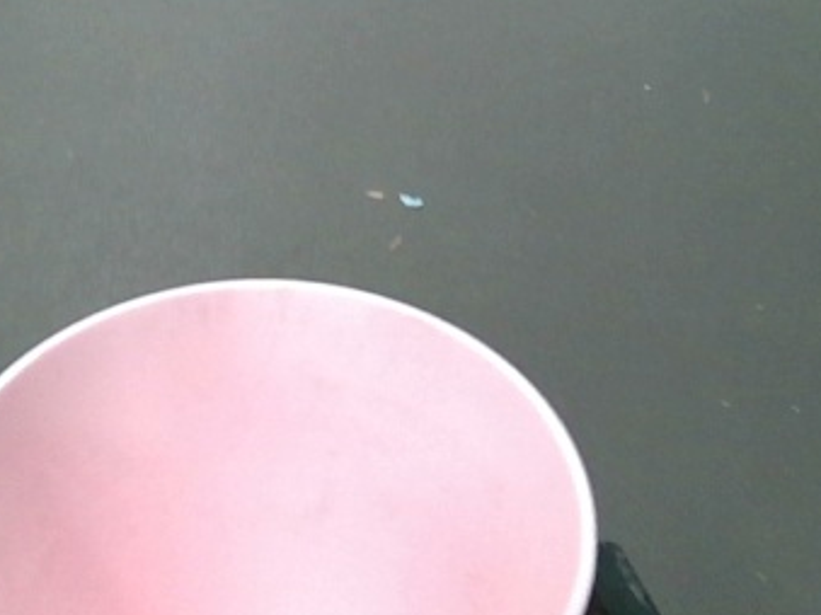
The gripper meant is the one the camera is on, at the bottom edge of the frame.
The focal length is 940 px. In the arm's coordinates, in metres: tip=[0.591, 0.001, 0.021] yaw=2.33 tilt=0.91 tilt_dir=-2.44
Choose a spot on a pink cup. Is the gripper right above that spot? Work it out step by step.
Pink cup: at (260, 533)
Where the gripper would land: (302, 609)
Error right in the picture ≈ -0.008 m
Error up in the picture ≈ 0.005 m
Picture right, in the arm's axes = (cos(yaw), sin(yaw)) = (cos(2.33), sin(2.33)) = (-0.688, 0.725)
Picture up, in the arm's axes = (-sin(yaw), cos(yaw)) = (-0.725, -0.688)
Move = error right × picture right + error up × picture up = -0.008 × (-0.688, 0.725) + 0.005 × (-0.725, -0.688) = (0.002, -0.009) m
New position = tip + move = (0.591, 0.001) + (0.002, -0.009) = (0.593, -0.008) m
Distance to move = √(0.002² + (-0.009)²) = 0.009 m
Lined up (within 0.02 m)? 0.009 < 0.02, so yes
